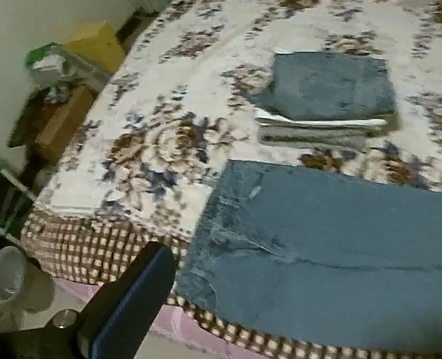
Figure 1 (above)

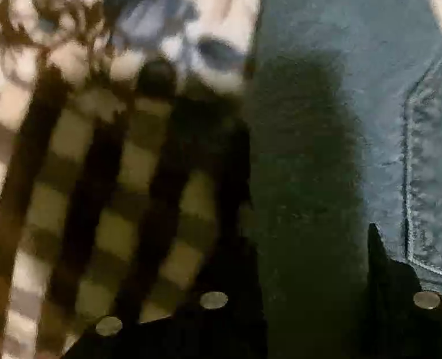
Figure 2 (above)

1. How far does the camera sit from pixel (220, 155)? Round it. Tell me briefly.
That's 15 centimetres.
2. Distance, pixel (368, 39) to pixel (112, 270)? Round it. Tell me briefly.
Best guess: 17 centimetres.
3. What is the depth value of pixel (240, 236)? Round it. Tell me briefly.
Close to 15 centimetres.
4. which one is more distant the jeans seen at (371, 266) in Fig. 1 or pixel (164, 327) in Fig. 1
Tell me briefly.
The farther one is pixel (164, 327) in Fig. 1.
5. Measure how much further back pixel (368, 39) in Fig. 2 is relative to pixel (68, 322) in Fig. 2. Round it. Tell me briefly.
Around 3 centimetres, I think.
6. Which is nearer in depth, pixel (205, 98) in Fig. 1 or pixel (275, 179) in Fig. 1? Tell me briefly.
The closer one is pixel (275, 179) in Fig. 1.
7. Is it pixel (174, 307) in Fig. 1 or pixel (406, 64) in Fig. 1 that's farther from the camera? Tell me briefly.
Pixel (406, 64) in Fig. 1 is further away.
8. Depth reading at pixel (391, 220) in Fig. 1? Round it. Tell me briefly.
Roughly 69 centimetres from the viewpoint.
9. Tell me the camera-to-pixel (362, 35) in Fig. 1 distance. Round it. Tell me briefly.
I'd estimate 101 centimetres.
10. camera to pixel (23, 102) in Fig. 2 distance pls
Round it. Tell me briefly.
Pixel (23, 102) in Fig. 2 sits about 12 centimetres away.
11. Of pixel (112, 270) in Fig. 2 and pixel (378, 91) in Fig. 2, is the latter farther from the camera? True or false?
True.
